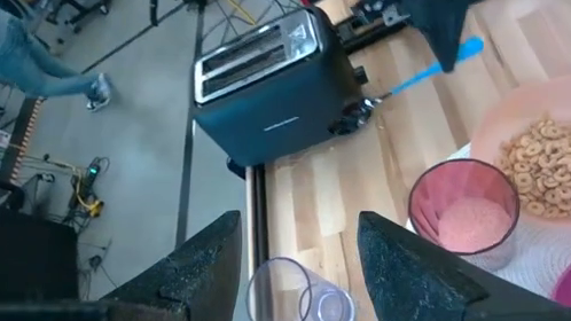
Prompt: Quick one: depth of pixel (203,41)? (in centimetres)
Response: 275.5 cm

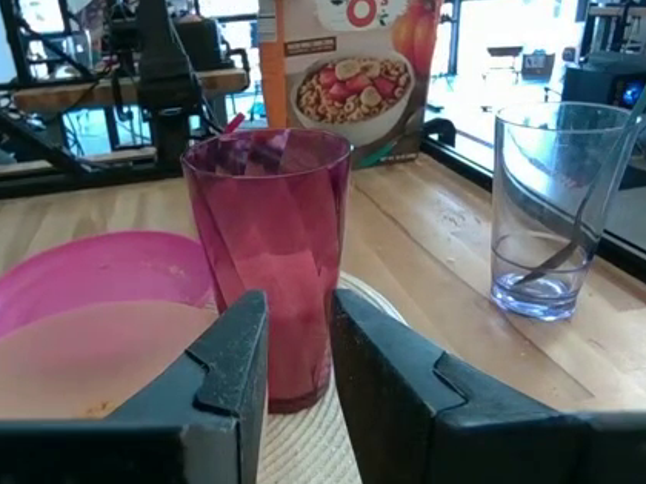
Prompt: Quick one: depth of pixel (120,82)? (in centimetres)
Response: 152.7 cm

